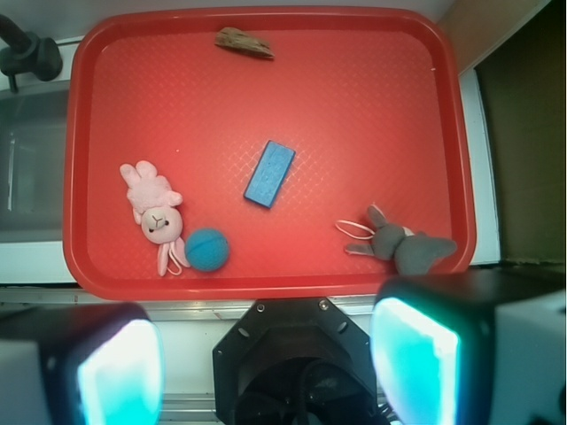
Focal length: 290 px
Prompt: What's the camera's distance to the ball at (x=208, y=250)?
Response: It's 250 mm away.

Prompt: Is the separation between the point at (x=378, y=125) and the camera under 100 mm? Answer yes or no.
Response: no

Prompt: Work out how far the bunny at (x=156, y=211) is from the camera's viewpoint.
Response: The bunny at (x=156, y=211) sits about 258 mm away.

Prompt: Quick one: depth of the point at (x=375, y=130)?
Response: It's roughly 299 mm from the lens.

